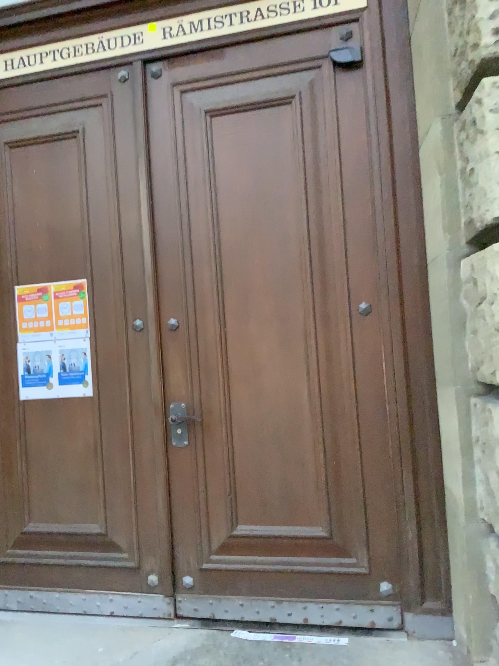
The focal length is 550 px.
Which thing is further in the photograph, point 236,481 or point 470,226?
point 236,481

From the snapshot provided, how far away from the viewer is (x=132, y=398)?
2.80 m

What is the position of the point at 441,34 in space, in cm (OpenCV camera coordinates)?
(72, -108, 205)

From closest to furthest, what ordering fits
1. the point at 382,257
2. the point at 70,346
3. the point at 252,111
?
1. the point at 382,257
2. the point at 252,111
3. the point at 70,346

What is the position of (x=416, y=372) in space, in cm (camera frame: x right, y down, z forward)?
(75, 21, 246)

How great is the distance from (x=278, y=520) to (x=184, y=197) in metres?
1.63

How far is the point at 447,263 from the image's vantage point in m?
2.08

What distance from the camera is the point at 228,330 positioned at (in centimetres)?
269

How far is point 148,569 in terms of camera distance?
277cm

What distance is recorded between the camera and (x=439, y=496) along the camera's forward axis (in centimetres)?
245

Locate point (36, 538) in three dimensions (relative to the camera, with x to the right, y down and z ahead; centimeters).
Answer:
(-112, 112, 291)

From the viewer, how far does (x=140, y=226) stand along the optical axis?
2.79m

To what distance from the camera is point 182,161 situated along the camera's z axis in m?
2.77

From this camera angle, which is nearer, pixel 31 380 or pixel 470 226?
pixel 470 226

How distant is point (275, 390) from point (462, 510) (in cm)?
96

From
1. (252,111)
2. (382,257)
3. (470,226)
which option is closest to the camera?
(470,226)

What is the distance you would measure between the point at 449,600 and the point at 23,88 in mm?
3267

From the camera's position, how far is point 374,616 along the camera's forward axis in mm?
2477

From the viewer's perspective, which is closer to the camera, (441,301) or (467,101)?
(467,101)

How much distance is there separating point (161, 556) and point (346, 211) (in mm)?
1912

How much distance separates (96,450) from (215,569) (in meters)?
0.84

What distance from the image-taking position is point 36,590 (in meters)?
2.88

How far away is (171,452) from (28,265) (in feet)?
4.13
